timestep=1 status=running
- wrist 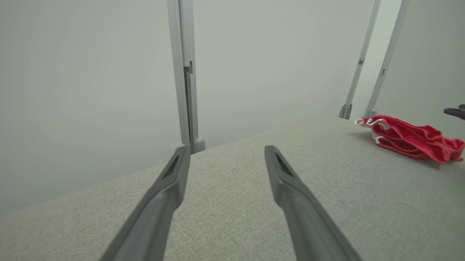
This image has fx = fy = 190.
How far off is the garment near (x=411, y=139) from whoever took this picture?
332mm.
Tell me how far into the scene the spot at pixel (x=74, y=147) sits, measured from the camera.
458mm.
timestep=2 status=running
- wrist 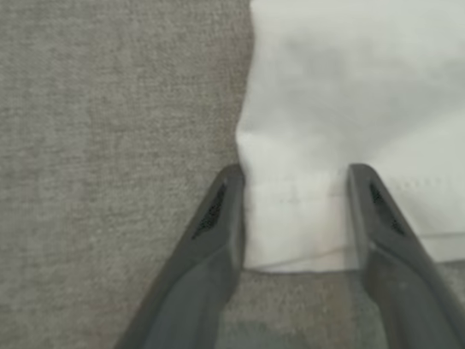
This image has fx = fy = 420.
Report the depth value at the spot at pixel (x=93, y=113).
106mm.
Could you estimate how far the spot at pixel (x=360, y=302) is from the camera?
97mm.
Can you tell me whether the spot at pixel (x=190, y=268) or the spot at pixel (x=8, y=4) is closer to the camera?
The spot at pixel (x=190, y=268).
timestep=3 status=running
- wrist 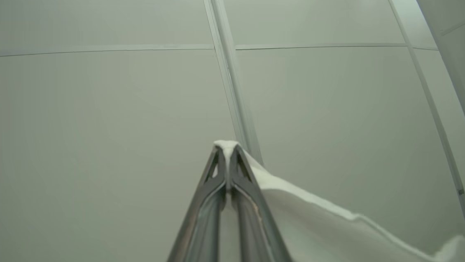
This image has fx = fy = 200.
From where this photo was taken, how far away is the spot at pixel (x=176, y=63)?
592mm.
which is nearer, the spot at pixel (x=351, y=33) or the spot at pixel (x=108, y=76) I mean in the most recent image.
The spot at pixel (x=108, y=76).
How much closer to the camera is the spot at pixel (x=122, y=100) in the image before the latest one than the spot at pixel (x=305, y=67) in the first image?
749mm.
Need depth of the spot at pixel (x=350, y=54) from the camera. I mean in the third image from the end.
1029mm.
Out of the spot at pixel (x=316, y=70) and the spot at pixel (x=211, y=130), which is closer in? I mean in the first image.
The spot at pixel (x=211, y=130).
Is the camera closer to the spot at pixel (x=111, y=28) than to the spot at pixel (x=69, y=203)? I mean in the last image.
No.
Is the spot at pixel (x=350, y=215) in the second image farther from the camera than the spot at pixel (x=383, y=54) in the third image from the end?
No.
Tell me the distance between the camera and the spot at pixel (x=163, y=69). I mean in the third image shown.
575mm.
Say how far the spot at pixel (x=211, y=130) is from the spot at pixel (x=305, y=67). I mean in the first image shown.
521mm.
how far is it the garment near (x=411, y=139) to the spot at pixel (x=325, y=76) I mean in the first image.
725mm.
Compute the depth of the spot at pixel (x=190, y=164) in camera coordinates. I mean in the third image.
547mm.
